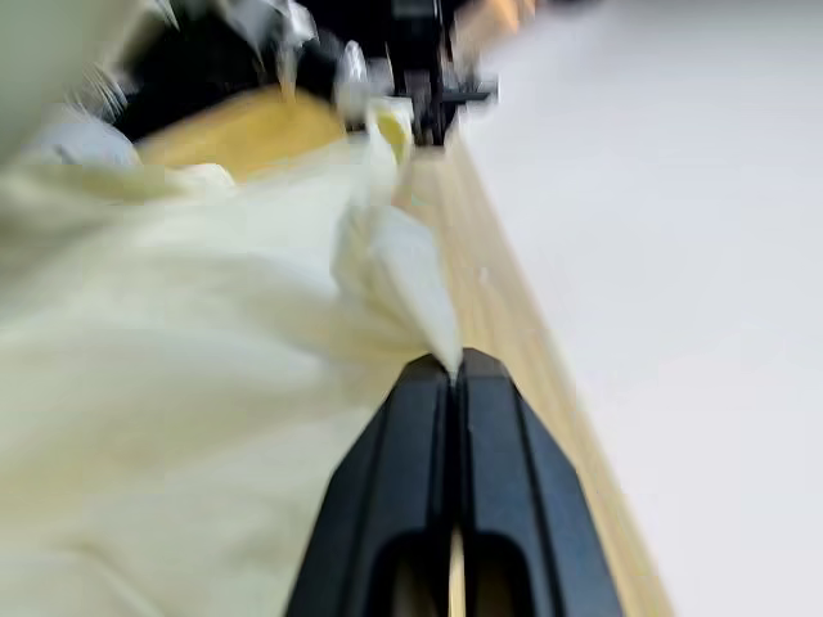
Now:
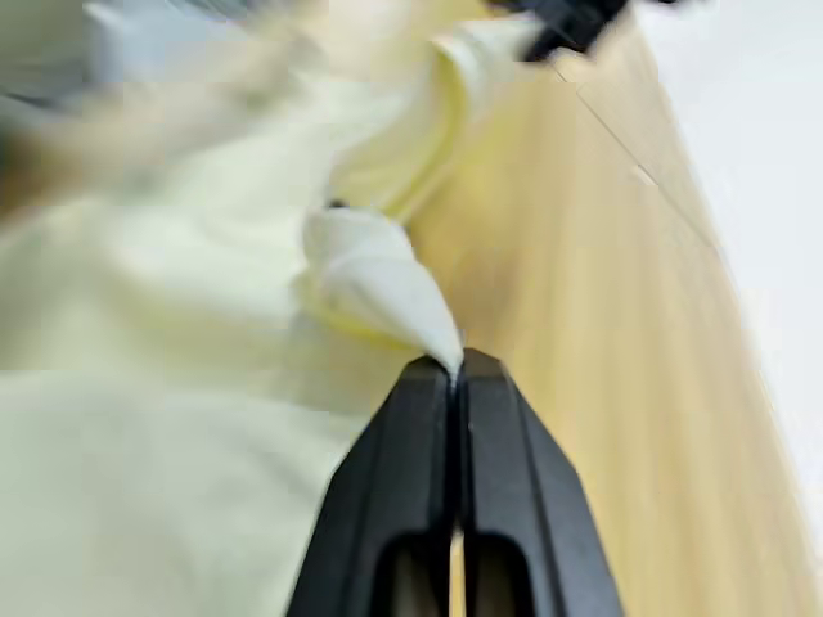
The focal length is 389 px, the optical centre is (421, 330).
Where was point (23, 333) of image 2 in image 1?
out of view
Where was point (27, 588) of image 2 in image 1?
out of view
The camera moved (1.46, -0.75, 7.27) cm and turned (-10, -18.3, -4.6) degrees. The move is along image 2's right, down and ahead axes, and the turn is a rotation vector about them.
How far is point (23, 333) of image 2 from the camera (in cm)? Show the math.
Match in image 1: out of view, so can't triangulate
Depth ≈ 17.1 cm
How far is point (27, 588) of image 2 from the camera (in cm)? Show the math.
Match in image 1: out of view, so can't triangulate
Depth ≈ 14.0 cm
